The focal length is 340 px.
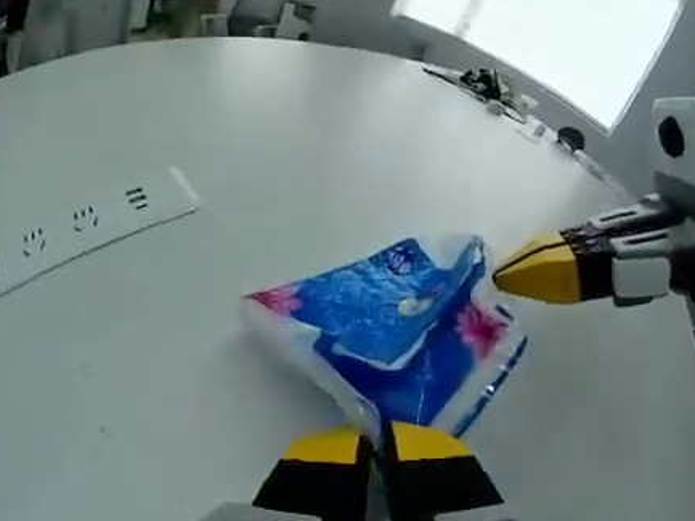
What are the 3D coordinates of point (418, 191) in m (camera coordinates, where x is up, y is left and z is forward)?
(0.068, -0.069, 0.323)

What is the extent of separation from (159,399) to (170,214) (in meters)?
0.125

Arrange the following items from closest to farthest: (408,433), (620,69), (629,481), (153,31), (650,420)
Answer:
(408,433), (629,481), (650,420), (620,69), (153,31)

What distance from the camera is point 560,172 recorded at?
2.189ft

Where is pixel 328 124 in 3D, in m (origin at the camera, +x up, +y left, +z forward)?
(0.162, 0.025, 0.379)

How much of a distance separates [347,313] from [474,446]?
99 mm

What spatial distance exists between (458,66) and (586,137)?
36.81 inches

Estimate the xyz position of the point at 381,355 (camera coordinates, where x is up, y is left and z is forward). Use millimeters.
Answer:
(-38, -13, 130)

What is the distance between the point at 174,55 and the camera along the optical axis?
1.511 feet

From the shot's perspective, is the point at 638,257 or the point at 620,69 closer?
the point at 638,257

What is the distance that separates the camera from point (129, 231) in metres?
0.181

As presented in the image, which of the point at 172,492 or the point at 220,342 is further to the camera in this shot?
the point at 220,342

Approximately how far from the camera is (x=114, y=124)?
0.261 m

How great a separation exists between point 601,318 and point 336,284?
29.4cm

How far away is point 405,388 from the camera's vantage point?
0.127 meters

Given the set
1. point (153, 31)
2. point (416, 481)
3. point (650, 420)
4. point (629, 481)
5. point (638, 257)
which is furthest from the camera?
point (153, 31)

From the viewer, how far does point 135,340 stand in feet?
0.450

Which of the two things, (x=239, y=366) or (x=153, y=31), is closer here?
(x=239, y=366)

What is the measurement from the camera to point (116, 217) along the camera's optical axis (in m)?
0.185

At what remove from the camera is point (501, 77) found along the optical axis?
1.119 m

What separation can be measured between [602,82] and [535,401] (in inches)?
81.66

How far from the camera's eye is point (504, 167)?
1.624 feet

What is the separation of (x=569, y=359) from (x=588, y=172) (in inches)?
38.18
